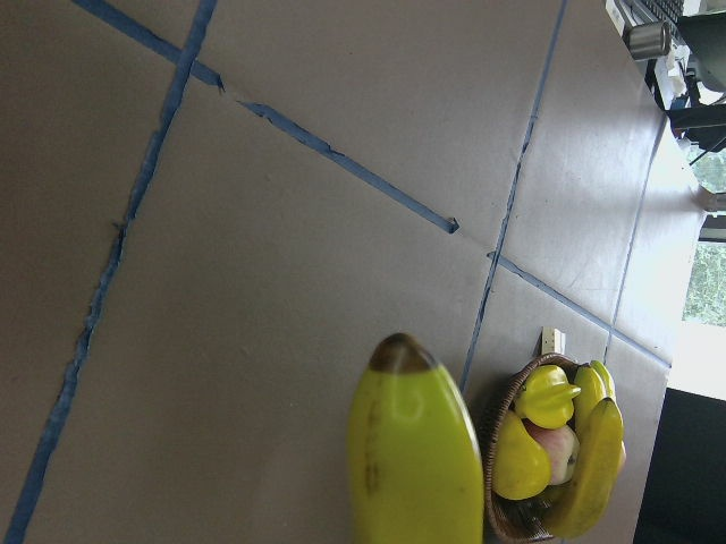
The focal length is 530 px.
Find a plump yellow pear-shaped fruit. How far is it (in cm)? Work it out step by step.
Pixel: (523, 469)
Edges: (521, 423), (521, 498)
Size in pixels = 498 - 423 = 75 px
Real size ≈ 7.7 cm
Depth = focal length * real size / size in pixels = 530 * 7.7 / 75 = 54.4 cm
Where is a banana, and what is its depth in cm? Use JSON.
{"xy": [581, 504], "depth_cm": 60.3}
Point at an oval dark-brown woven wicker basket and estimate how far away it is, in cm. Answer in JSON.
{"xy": [513, 518], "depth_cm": 62.5}
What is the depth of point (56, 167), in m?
0.28
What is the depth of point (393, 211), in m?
0.47
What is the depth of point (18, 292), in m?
0.27
